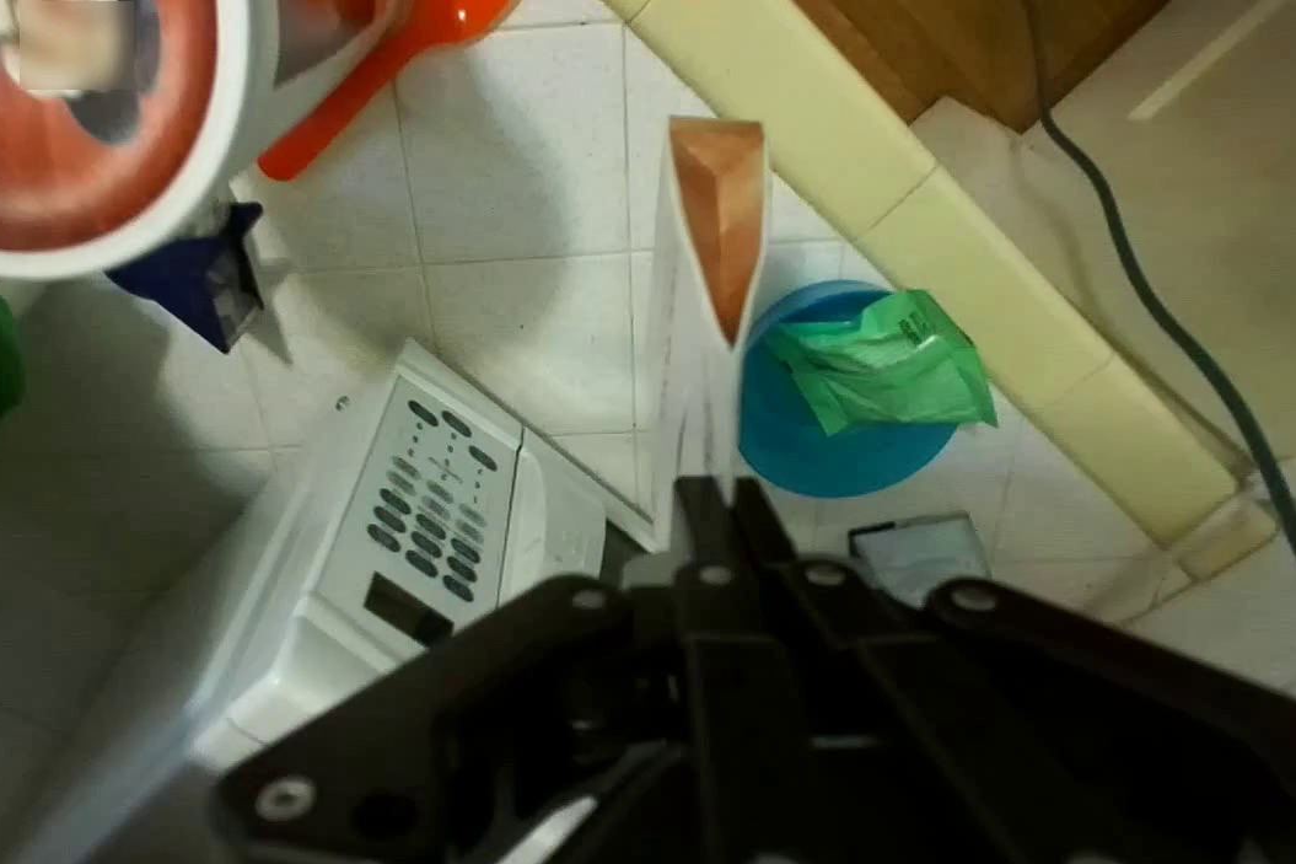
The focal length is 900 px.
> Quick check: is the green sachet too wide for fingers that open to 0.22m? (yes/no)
No
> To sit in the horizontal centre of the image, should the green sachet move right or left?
Left
